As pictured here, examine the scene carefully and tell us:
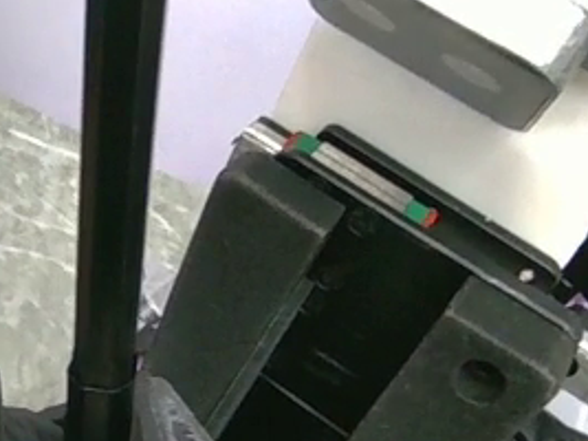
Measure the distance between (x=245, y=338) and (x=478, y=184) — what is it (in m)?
0.049

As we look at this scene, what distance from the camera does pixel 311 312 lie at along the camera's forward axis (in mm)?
185

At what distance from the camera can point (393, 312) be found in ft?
0.584

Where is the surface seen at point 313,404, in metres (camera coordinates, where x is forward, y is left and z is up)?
(0.194, -0.003, -0.037)

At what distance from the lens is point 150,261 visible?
2.359 feet

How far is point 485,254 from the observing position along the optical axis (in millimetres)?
174

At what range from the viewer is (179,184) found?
0.804 metres

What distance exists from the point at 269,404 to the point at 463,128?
67 mm

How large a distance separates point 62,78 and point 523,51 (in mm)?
700

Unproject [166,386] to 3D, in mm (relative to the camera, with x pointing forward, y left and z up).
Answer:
(130, 18, -23)

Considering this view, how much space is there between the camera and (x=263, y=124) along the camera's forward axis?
183 millimetres

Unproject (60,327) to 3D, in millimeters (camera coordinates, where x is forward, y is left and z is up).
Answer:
(630, 159, -72)

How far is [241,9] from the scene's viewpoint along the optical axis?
2.422ft

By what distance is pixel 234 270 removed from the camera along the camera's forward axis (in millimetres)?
169

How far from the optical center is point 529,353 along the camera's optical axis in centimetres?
16.0
